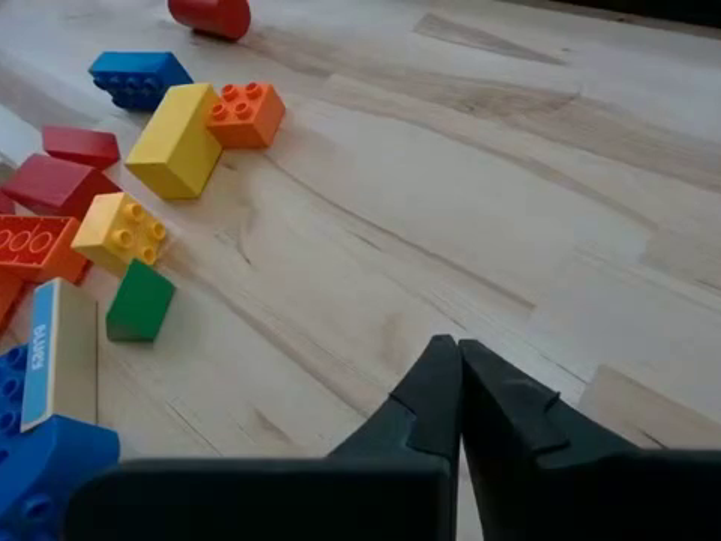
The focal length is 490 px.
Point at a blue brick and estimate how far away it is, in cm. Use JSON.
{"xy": [15, 436], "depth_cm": 19.9}
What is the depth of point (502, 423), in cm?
7.1
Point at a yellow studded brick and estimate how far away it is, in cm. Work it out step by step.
Location: (122, 227)
Edge pixels: (103, 267), (140, 205)
Size in the image = √((140 − 103)² + (267 − 205)²) = 72 px
True size ≈ 3.6 cm
Distance from the camera = focal length × true size ÷ size in the image = 490 × 3.6 ÷ 72 = 24.5 cm
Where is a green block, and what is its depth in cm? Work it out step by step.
Location: (140, 301)
Edge pixels: (125, 341), (153, 269)
Size in the image = √((153 − 125)² + (341 − 269)²) = 77 px
True size ≈ 3.6 cm
Distance from the camera = focal length × true size ÷ size in the image = 490 × 3.6 ÷ 77 = 22.9 cm
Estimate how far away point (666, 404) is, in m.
0.164
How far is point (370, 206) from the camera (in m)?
0.241
